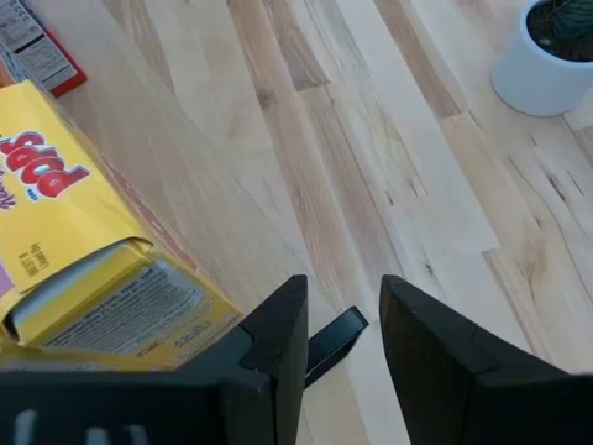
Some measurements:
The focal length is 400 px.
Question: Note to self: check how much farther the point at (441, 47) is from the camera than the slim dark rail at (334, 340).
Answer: Something like 298 mm.

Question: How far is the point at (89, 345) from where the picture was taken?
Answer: Roughly 119 mm from the viewpoint.

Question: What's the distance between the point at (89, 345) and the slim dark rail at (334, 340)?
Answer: About 98 mm.

